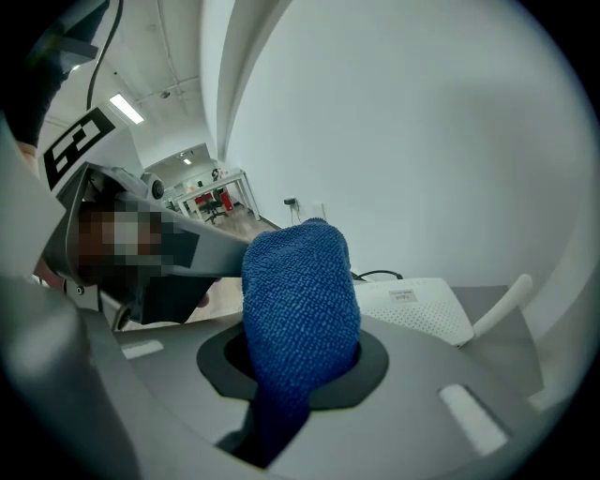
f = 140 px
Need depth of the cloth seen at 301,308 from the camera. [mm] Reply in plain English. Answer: From the lens, the cloth seen at 301,308 is about 54 mm away.
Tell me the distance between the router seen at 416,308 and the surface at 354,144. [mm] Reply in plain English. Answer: Between the router seen at 416,308 and the surface at 354,144, the distance is 441 mm.
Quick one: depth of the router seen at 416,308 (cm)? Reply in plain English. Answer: From where the picture was taken, the router seen at 416,308 is about 15.2 cm away.
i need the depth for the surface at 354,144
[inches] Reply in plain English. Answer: The z-distance from the camera to the surface at 354,144 is 14.6 in.
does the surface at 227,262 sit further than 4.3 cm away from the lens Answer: yes
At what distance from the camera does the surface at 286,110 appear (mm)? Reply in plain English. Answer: Measured from the camera, the surface at 286,110 is 527 mm away.
